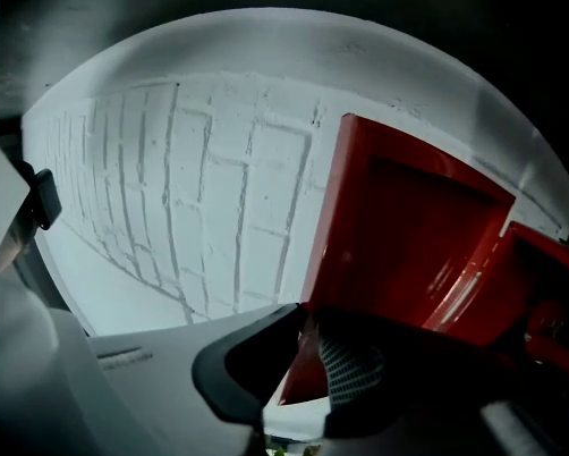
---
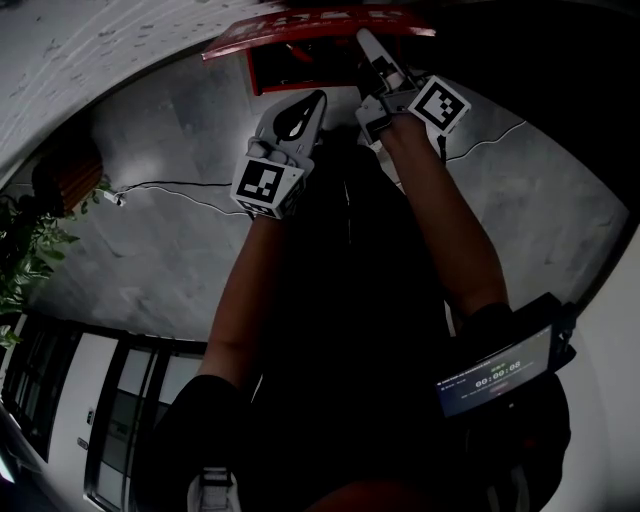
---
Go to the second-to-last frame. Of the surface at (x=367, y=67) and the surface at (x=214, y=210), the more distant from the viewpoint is the surface at (x=214, y=210).
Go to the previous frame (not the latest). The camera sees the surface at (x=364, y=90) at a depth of 0.129 meters.
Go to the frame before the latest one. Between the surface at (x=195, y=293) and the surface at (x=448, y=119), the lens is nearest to the surface at (x=448, y=119).
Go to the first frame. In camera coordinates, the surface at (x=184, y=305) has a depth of 0.342 meters.
